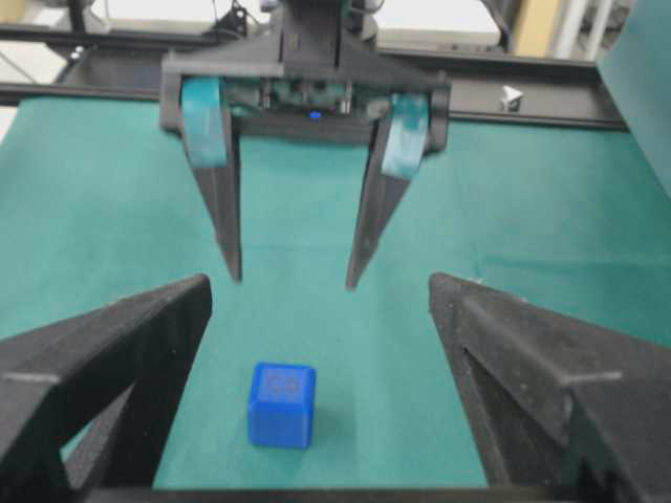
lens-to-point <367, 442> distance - 0.439m
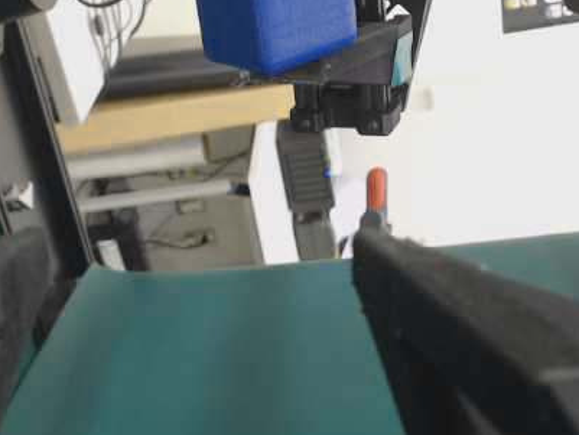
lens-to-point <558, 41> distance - 2.291m
